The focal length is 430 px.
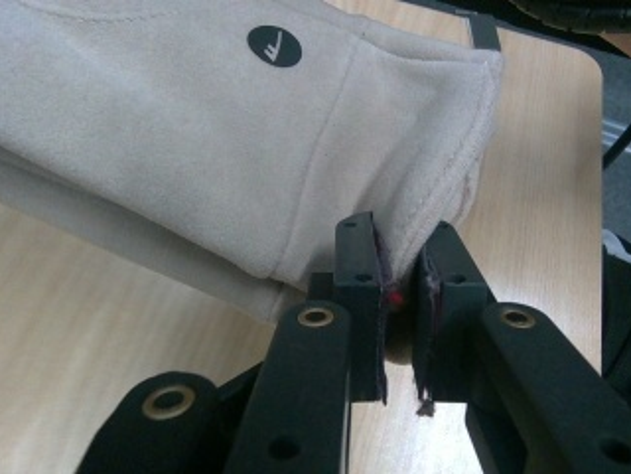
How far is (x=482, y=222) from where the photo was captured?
25.3 centimetres

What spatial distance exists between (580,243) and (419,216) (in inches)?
8.11

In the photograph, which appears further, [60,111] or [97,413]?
[97,413]

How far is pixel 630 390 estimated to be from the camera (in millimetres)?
250

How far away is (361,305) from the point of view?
0.256 feet

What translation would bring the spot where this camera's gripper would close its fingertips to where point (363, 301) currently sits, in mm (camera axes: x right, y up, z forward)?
(-10, -4, -34)

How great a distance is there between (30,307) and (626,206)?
43.01 inches

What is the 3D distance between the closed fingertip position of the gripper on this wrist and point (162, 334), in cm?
14.9

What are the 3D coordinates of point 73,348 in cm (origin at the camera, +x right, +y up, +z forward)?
(-11.6, -5.4, 21.6)

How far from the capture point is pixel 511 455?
0.210 ft

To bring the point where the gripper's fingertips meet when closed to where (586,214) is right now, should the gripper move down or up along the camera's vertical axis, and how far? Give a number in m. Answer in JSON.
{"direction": "up", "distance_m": 0.022}

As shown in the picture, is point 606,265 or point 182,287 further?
point 606,265

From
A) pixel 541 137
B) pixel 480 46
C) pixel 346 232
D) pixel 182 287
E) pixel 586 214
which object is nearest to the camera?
pixel 346 232

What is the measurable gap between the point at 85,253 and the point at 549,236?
0.873 feet

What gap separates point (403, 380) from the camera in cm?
20.9

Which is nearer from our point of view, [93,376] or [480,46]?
[93,376]

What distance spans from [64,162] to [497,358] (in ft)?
0.37

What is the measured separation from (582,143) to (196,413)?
1.040 ft

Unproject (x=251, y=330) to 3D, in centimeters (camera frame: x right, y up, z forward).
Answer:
(-3.2, -4.8, 22.1)

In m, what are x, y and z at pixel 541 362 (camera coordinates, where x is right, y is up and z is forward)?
(0.033, -0.018, 0.059)

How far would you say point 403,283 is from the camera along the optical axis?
0.307 ft

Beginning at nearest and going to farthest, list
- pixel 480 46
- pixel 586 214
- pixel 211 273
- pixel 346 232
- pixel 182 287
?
pixel 346 232, pixel 211 273, pixel 182 287, pixel 586 214, pixel 480 46

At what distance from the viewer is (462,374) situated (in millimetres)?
80

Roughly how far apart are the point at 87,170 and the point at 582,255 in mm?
256

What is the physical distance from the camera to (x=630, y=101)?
1.04 metres

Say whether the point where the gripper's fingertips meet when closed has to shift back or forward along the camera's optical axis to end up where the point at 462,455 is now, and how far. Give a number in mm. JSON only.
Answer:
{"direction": "forward", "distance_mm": 81}

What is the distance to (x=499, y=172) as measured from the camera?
0.27 metres
